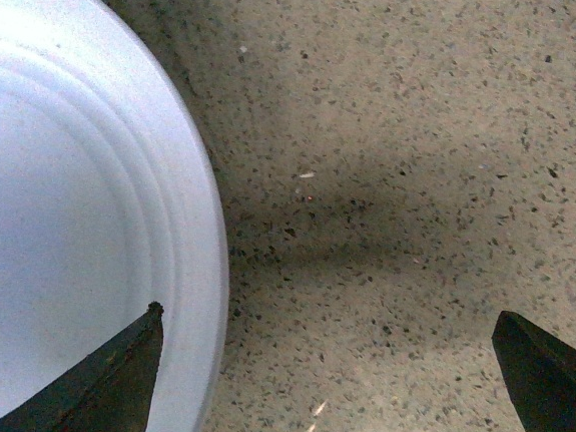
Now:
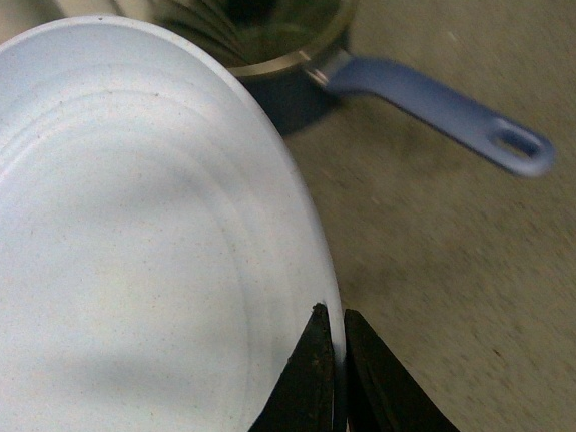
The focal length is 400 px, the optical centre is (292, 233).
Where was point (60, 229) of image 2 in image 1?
out of view
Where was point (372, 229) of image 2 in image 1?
out of view
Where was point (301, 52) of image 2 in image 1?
out of view
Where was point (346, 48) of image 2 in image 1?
out of view
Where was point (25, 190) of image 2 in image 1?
out of view
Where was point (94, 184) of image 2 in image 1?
out of view
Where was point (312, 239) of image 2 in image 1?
moved
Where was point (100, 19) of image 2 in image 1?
out of view
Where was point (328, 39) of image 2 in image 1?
out of view
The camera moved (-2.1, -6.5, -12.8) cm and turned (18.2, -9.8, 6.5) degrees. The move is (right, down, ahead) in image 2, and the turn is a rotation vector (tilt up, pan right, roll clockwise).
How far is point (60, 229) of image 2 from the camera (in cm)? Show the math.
Match in image 1: out of view, so can't triangulate
Depth ≈ 15.6 cm
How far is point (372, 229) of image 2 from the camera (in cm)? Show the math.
Match in image 1: out of view, so can't triangulate
Depth ≈ 31.4 cm
